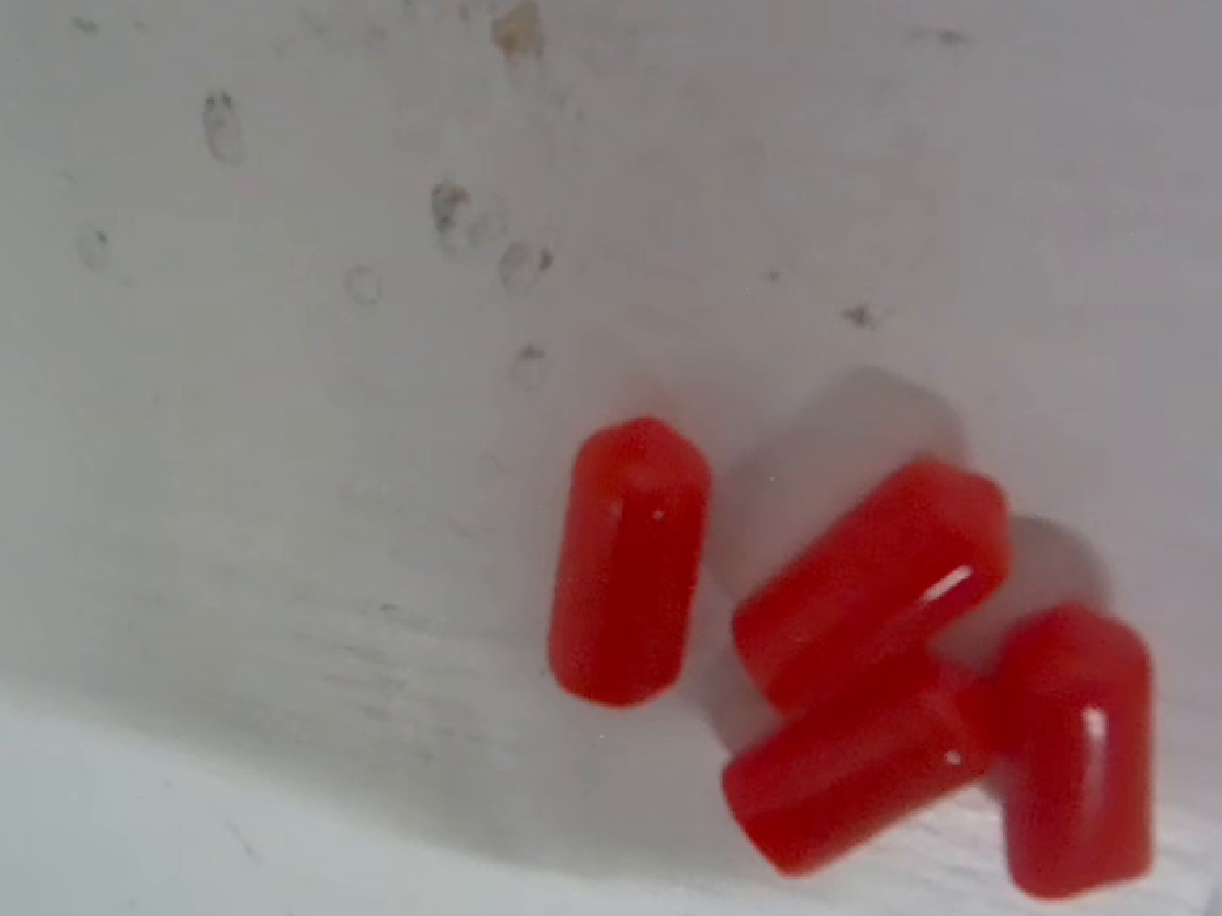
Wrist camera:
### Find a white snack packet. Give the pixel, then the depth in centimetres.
The camera can't see the white snack packet from here.

### At which pixel can you see any sleeves, and how far away, in centimetres?
(x=871, y=575), 9.0 centimeters

